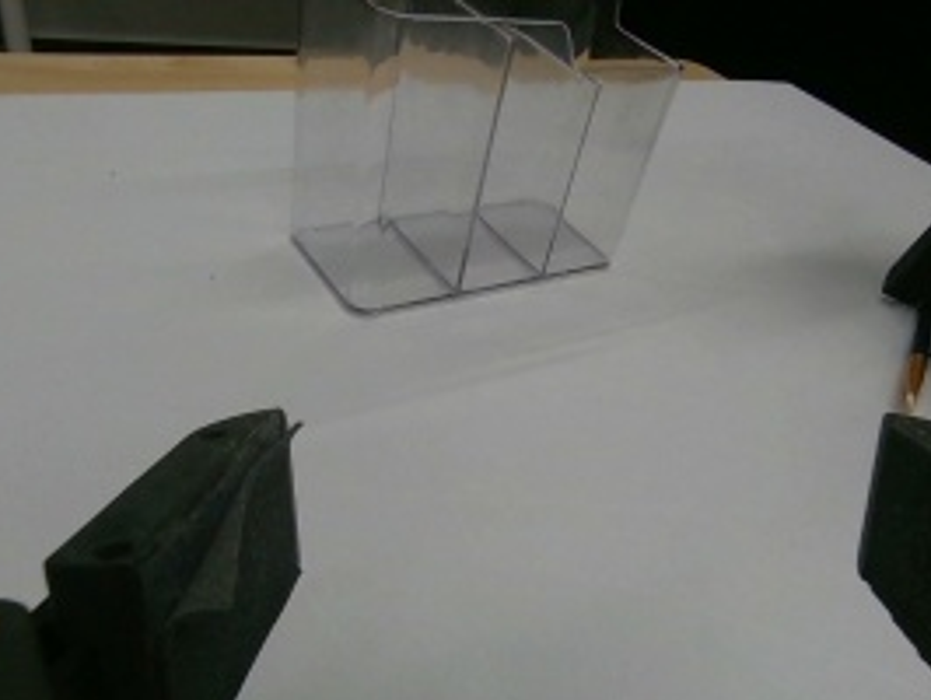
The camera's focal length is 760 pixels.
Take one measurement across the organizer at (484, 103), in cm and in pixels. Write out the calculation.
Real span ≈ 13.3 cm
Opposite edges: (295, 155), (649, 155)
Apparent span = 649 − 295 = 354 px
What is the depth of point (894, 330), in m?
0.354
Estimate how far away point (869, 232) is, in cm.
43.7
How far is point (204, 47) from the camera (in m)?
1.551
